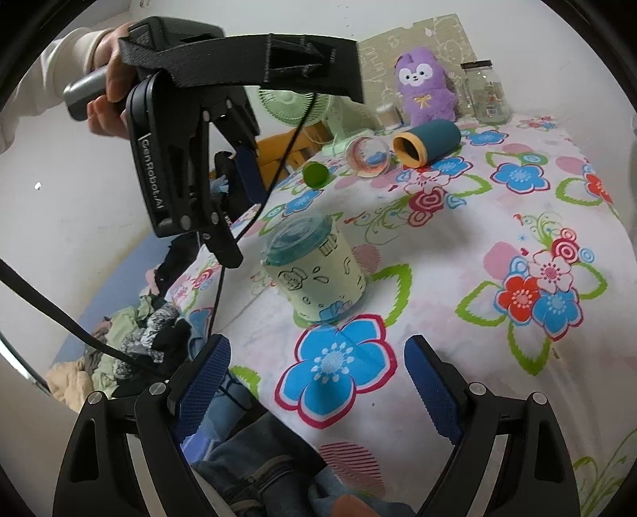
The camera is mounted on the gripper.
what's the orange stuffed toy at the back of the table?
the stuffed toy at the back is actually purple, with big white eyes and a little yellow bow.
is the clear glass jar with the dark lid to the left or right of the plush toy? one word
right
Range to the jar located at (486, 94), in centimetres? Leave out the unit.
29.8
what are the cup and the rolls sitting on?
a table with a white floral cloth
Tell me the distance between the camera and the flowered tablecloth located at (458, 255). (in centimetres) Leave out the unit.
17.8
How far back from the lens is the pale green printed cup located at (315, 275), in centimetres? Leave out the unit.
16.6
